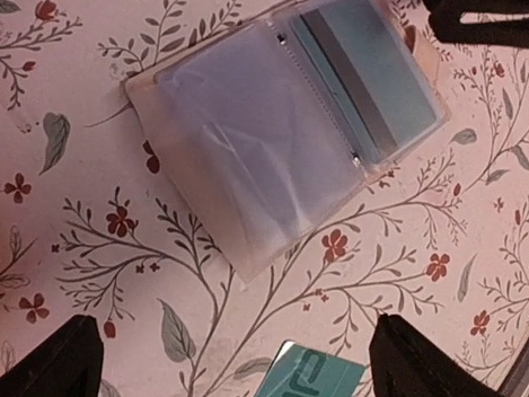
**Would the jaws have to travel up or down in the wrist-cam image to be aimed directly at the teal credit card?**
Down.

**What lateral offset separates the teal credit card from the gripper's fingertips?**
3.7 cm to the right.

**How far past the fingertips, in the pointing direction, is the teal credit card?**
3.7 cm.

